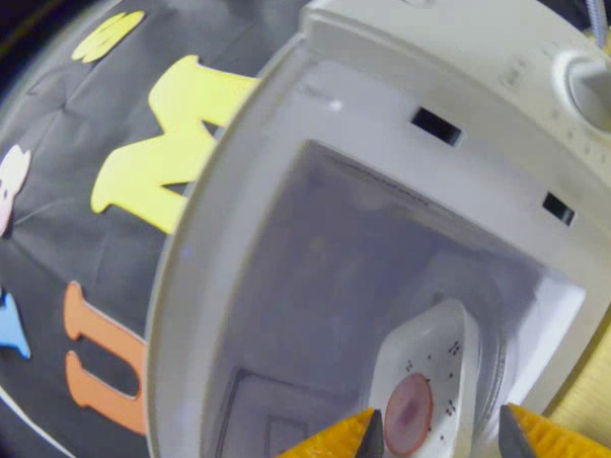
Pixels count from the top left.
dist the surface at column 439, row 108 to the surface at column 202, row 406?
7.1 in
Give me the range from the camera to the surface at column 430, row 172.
4.8 in
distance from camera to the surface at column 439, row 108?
4.6 in
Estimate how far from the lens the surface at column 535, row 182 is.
4.9 in
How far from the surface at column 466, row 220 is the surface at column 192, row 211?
4.5 in
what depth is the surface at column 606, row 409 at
3.9 in
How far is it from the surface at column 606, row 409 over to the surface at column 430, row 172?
7.7 in
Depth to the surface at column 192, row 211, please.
4.6 in
